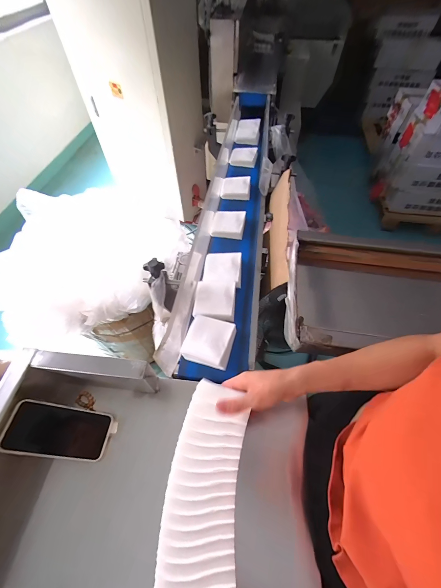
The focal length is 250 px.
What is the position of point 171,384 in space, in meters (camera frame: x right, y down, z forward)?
(-0.099, 0.184, 0.512)

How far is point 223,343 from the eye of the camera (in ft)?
1.741

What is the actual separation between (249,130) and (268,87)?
9.17 inches

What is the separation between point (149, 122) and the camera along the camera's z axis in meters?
1.508

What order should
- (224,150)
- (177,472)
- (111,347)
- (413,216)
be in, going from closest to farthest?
(177,472), (224,150), (111,347), (413,216)

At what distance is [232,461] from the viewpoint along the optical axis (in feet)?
1.176

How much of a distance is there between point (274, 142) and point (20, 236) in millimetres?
1069

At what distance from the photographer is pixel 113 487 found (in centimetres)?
43.4

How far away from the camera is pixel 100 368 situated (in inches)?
16.85

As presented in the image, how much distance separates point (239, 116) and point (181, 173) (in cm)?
60.3

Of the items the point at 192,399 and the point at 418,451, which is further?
the point at 192,399

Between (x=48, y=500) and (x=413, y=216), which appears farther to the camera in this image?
(x=413, y=216)

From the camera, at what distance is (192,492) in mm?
340

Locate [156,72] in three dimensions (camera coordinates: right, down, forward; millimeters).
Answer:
(-316, -1084, 1229)

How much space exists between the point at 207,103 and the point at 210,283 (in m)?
1.736

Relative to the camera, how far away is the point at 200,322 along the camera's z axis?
0.565 m

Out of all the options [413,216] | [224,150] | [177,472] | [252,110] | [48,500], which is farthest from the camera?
[413,216]

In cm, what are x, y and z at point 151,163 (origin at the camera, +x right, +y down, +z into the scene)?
(-45.9, -86.3, 166.6)

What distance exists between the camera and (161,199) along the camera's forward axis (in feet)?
6.152

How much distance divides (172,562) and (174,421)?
205mm

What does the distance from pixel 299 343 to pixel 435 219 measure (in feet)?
8.072

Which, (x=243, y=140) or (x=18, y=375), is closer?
(x=18, y=375)

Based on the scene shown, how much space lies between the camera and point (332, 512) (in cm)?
33.1
